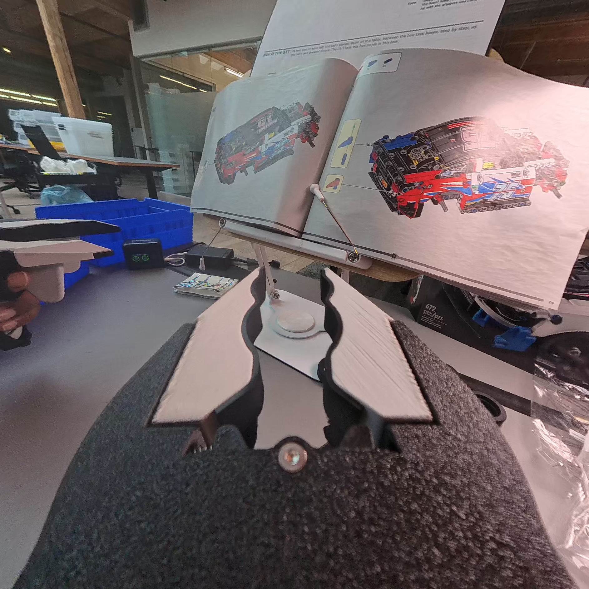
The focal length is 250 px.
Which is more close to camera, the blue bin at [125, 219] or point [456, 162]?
Point [456, 162].
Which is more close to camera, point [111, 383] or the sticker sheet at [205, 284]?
Point [111, 383].
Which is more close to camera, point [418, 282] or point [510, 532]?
Point [510, 532].
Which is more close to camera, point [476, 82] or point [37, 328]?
Point [476, 82].
